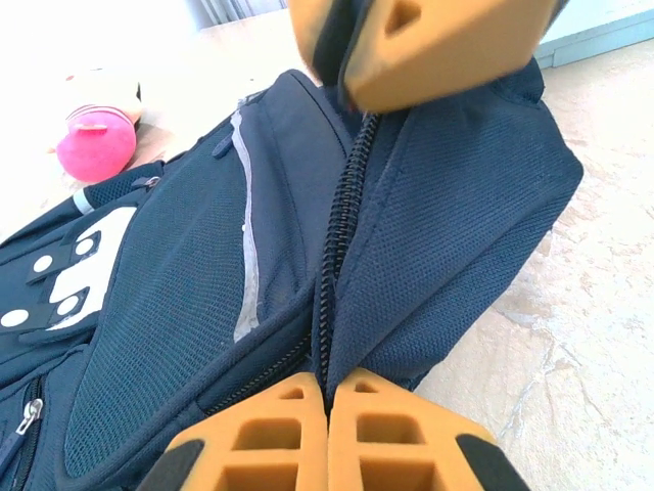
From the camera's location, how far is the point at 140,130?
0.550 metres

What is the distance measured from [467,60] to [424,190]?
0.115 ft

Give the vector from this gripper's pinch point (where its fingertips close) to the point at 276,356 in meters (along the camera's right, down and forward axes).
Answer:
(-0.015, -0.004, 0.018)

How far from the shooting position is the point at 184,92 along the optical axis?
58.0cm

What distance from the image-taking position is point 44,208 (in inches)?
19.63

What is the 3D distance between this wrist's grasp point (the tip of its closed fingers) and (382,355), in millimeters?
15

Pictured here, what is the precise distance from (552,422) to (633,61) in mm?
282

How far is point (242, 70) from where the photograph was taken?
0.556 m

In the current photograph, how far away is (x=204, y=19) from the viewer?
0.776 m

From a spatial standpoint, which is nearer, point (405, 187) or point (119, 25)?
point (405, 187)

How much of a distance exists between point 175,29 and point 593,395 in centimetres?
82.2

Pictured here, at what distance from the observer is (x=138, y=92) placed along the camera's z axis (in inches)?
20.39

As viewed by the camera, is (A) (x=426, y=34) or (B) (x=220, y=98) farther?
(B) (x=220, y=98)

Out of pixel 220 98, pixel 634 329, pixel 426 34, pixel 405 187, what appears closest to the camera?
pixel 426 34

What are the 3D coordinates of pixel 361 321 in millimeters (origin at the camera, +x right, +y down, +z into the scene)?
(8, 17, 88)

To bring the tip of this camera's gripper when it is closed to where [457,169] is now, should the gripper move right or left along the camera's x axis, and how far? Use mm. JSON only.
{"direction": "right", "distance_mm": 32}

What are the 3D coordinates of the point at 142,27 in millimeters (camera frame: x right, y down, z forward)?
(-310, -374, 681)

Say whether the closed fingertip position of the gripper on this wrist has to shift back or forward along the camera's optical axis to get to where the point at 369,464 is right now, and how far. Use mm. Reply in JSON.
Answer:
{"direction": "back", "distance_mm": 35}

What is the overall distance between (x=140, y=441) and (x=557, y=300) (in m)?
0.200

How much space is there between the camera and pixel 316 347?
0.090 meters

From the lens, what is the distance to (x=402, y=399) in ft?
0.246

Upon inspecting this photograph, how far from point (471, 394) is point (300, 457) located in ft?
0.524

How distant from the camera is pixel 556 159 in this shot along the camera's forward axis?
0.375 feet

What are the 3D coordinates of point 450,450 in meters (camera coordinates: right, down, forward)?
(0.019, 0.030, 0.059)

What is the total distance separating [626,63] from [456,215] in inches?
12.17

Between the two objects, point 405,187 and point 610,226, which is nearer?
point 405,187

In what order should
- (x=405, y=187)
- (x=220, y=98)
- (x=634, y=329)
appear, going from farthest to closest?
(x=220, y=98) → (x=634, y=329) → (x=405, y=187)
